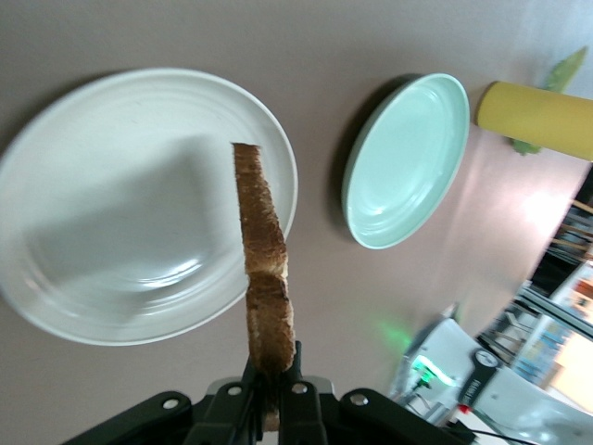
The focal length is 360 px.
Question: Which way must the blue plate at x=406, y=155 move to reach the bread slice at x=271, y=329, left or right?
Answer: left

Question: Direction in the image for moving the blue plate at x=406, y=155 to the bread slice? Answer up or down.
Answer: down

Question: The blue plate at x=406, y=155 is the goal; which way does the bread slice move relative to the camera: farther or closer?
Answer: farther

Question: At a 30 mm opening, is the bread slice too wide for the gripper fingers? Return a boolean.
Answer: false

